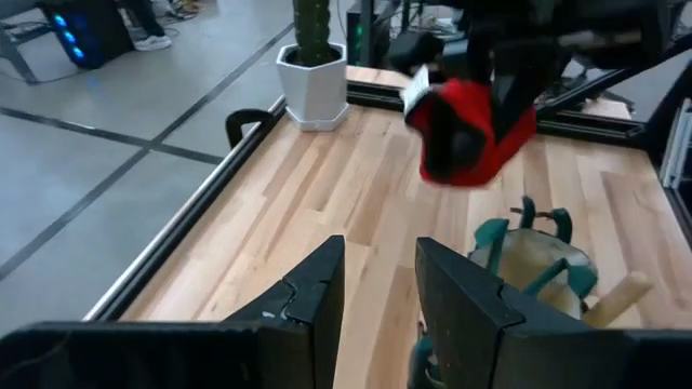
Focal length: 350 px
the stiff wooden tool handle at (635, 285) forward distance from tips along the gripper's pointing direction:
157 millimeters.
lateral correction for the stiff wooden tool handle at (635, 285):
Right.
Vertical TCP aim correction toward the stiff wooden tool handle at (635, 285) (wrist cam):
Down.
